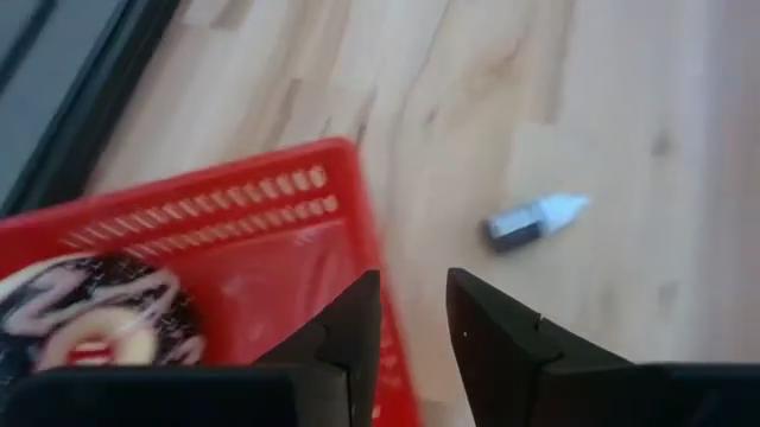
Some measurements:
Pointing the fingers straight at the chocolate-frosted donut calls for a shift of 0.117 m to the left and 0.026 m down.
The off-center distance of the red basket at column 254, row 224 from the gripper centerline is 0.072 m to the left.
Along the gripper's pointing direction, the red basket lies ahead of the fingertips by 0.077 m.
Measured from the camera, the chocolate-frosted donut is 0.142 m away.
